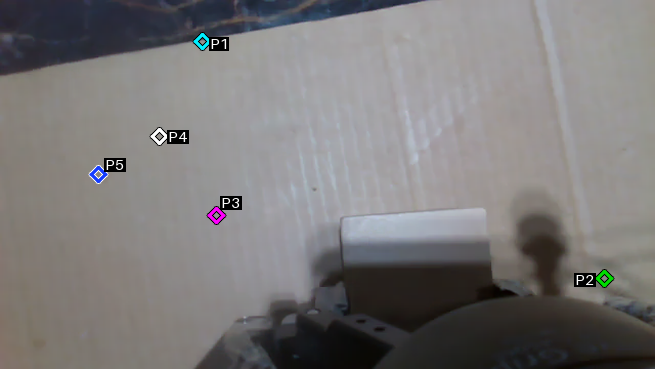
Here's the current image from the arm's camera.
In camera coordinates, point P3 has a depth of 0.255 m.
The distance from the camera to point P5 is 0.254 m.
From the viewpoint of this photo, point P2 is 0.256 m away.
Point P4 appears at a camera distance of 0.256 m.
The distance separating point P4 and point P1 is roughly 0.058 m.
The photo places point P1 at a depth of 0.259 m.
